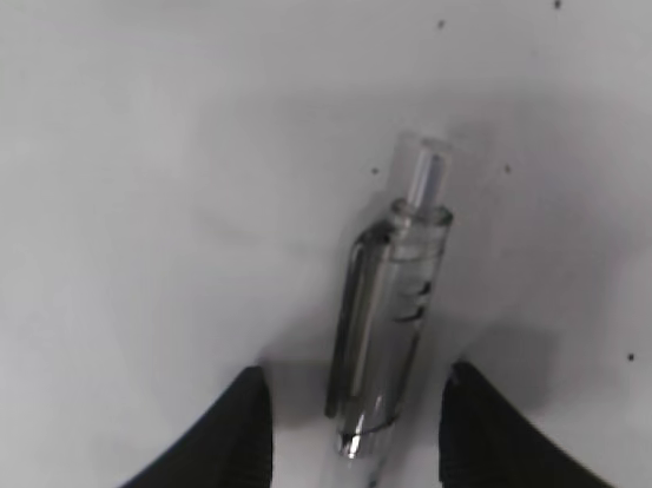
To line the tool tip up with the pen seen at 386,354, do you move up or down in the image?
Answer:
Up
